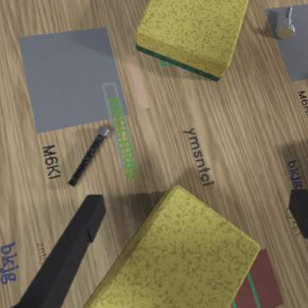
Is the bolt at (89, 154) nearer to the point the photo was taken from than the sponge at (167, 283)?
No.
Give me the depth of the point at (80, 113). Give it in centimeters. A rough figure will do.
Looks like 20 centimeters.
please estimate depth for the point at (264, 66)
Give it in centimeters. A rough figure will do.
22 centimeters, roughly.
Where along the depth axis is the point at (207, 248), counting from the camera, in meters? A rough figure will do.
I'd say 0.15 meters.
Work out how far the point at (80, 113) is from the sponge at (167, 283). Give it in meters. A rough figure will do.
I'd say 0.12 meters.
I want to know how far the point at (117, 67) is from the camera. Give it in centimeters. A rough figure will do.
I'd estimate 21 centimeters.
